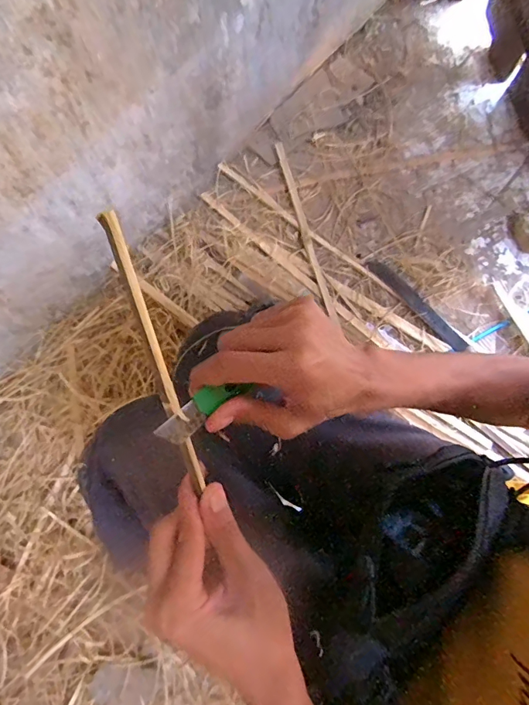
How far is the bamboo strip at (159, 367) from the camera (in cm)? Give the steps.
Edge pixels: (104, 212), (203, 490)
Physical span ≈ 18.5 cm
Span in pixels = √((203 − 104)² + (490 − 212)²) = 295 px
Focal length ≈ 440 px
Depth = focal length × physical span ÷ span in pixels = 440 × 18.5 ÷ 295 = 27.6 cm
